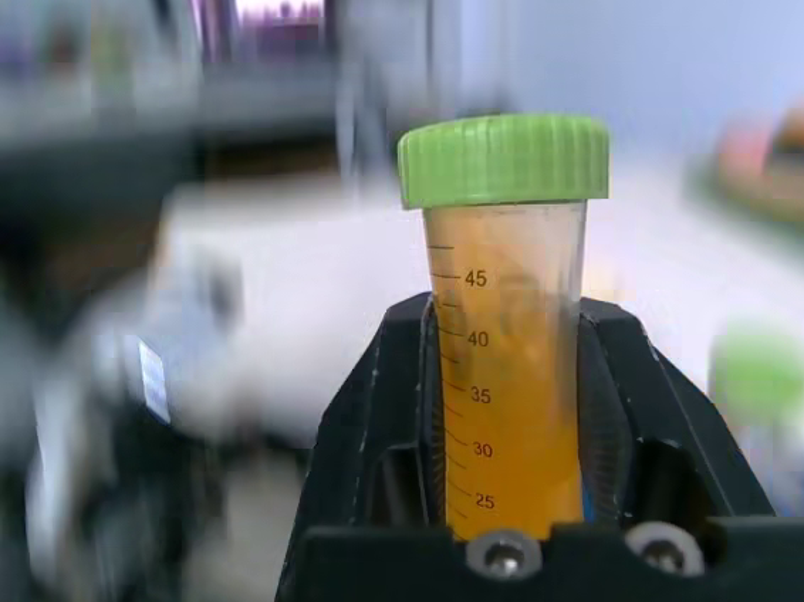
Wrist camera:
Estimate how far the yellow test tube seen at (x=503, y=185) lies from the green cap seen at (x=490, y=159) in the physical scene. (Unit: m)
0.004m
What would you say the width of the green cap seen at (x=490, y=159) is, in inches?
0.4in
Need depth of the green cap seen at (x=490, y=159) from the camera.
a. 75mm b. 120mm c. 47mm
a.
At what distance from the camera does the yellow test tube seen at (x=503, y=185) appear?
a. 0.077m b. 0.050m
a.
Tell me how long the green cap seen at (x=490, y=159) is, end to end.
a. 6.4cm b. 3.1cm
b.
